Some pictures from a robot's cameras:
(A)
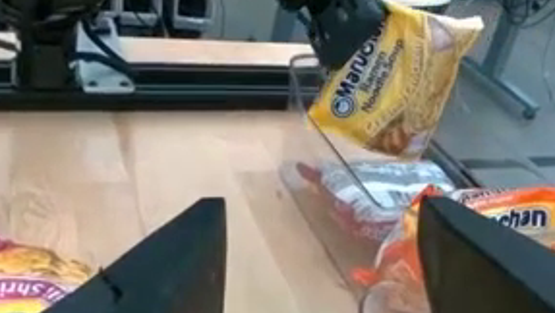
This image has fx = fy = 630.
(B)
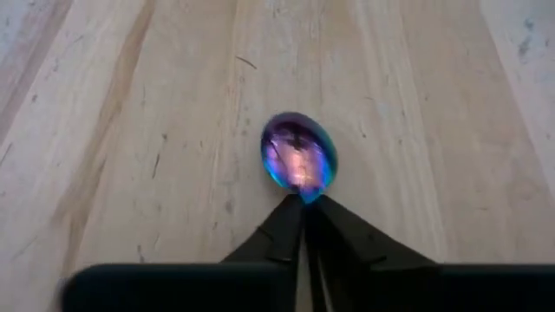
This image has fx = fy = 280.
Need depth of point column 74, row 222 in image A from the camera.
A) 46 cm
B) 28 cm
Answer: A
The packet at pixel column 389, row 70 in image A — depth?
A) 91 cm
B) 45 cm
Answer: B
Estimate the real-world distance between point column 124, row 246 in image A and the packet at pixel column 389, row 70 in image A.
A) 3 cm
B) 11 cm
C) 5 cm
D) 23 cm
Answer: D
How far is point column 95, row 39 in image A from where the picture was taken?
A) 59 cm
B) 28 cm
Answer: A
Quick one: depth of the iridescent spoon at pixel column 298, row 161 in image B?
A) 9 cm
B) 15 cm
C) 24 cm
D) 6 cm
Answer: A
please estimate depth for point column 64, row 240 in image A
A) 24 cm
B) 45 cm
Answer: B
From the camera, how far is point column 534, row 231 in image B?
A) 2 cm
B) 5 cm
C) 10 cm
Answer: C
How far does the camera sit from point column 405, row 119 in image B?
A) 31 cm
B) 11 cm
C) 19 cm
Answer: B
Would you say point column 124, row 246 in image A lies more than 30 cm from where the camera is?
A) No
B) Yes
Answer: B
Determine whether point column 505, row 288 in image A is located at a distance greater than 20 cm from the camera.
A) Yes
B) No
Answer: B
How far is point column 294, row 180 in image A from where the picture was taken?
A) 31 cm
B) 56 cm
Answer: B
